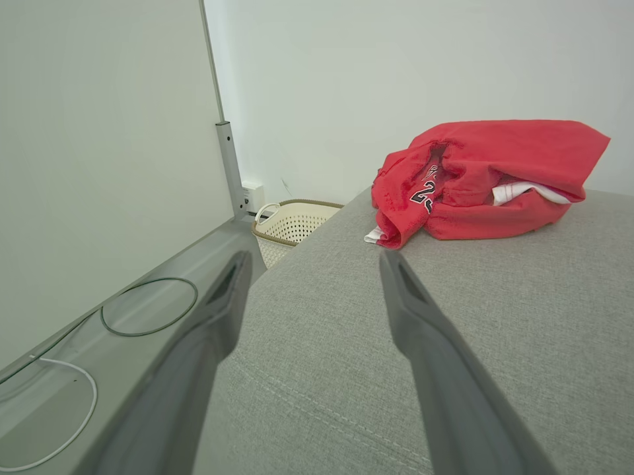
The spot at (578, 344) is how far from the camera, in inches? 8.6 in
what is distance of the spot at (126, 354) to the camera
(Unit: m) 0.667 m
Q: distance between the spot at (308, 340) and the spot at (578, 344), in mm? 189 mm
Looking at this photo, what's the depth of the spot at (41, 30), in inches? 19.8 in
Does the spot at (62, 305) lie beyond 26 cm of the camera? yes
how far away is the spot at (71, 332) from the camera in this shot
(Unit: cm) 73.2 cm
